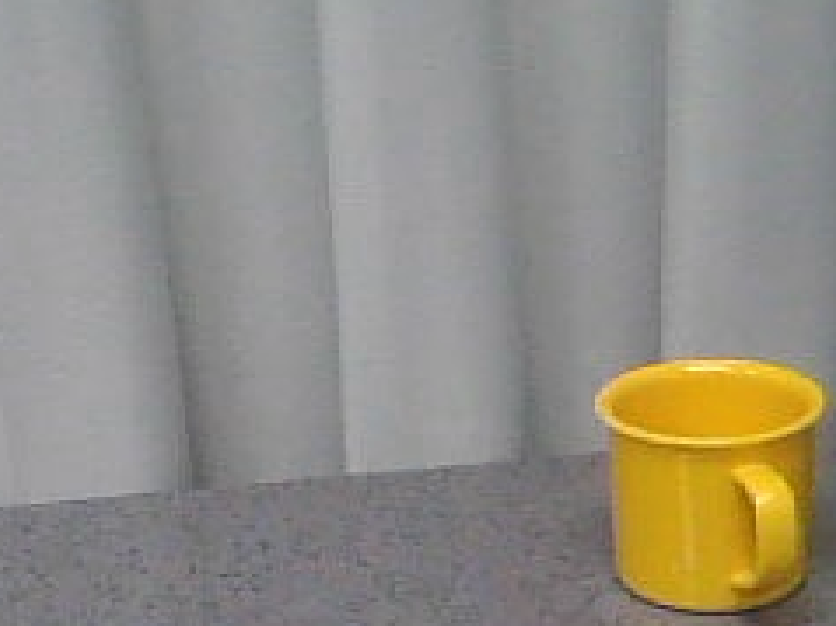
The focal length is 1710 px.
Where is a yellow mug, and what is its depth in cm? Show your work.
Pixel: (711, 438)
Edge pixels: (710, 358), (710, 610)
Apparent size = 610 - 358 = 252 px
True size ≈ 9.3 cm
Depth = focal length × true size / apparent size = 1710 × 9.3 / 252 = 63.1 cm
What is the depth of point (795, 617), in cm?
58.7
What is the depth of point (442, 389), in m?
0.726
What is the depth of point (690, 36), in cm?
67.1
